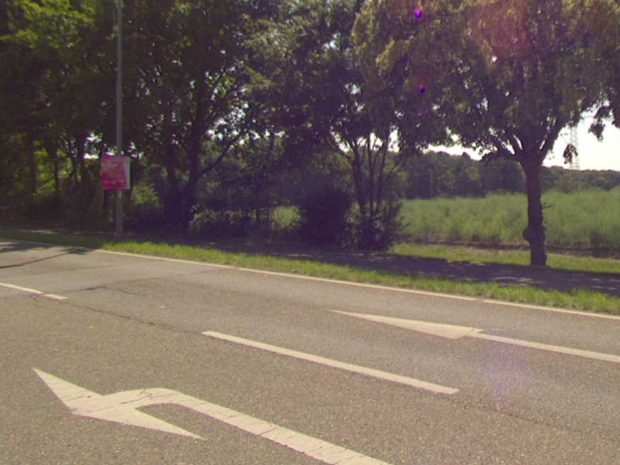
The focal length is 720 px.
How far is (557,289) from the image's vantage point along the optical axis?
11.2 meters

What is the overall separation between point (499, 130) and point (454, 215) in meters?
18.3

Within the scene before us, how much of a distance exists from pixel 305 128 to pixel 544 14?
7.43 meters

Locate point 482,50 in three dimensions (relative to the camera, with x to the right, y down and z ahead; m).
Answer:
(3.59, -3.69, 14.39)

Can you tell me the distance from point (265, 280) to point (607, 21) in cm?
703

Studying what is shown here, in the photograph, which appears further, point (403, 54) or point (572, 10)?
point (403, 54)

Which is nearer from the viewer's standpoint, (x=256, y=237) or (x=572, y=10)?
(x=572, y=10)

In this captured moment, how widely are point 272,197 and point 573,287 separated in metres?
11.4

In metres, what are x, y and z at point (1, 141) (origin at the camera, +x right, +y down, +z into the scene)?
(-14.24, -4.26, 35.95)

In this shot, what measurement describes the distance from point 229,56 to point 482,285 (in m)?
16.8

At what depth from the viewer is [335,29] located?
1805 cm

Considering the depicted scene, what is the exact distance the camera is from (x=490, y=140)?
15499 mm

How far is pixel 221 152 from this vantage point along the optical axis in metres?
26.7

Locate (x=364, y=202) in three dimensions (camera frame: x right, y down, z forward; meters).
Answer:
(1.53, -0.80, 19.87)

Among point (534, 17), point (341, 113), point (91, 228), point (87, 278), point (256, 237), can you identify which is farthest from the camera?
point (91, 228)

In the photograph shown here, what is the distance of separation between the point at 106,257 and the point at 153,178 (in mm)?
16346

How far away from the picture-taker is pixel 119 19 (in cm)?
2055

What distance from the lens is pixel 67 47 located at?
76.9 ft

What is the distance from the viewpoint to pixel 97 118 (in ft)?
71.7

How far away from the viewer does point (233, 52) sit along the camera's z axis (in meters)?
22.4

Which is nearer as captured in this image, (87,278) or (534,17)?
(87,278)

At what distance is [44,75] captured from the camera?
88.0 feet

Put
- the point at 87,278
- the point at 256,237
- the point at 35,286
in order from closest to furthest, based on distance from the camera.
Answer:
the point at 35,286
the point at 87,278
the point at 256,237
